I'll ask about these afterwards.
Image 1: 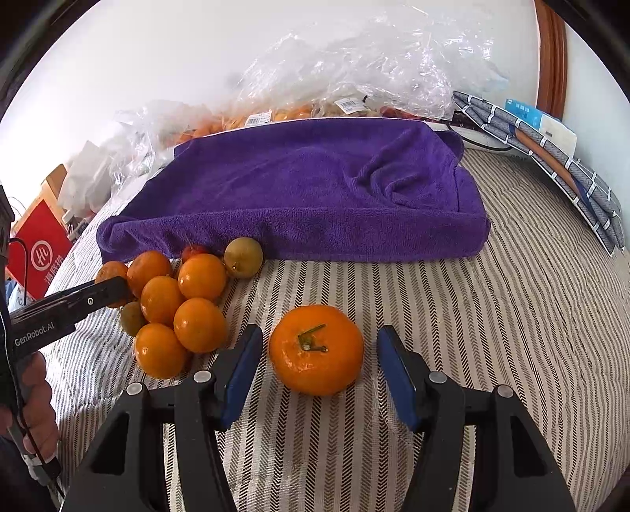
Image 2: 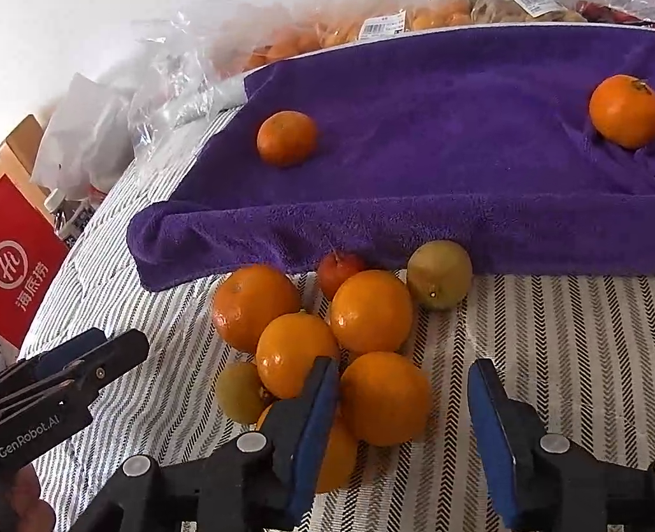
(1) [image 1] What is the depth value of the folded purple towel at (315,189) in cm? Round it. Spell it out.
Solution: Twenty-one centimetres
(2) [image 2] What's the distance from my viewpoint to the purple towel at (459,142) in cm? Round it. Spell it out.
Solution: Twenty-one centimetres
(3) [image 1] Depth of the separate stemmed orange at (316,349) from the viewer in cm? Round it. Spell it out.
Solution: Nine centimetres
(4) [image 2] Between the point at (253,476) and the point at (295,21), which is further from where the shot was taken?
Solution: The point at (295,21)
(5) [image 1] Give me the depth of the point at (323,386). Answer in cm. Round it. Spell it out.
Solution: Nine centimetres
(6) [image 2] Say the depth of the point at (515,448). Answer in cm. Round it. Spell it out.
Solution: Seven centimetres
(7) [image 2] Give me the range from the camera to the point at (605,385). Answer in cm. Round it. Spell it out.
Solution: Eleven centimetres
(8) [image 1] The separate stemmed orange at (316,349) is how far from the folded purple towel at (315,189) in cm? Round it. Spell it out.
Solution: Sixteen centimetres
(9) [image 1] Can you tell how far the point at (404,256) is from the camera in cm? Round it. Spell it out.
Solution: Fifteen centimetres
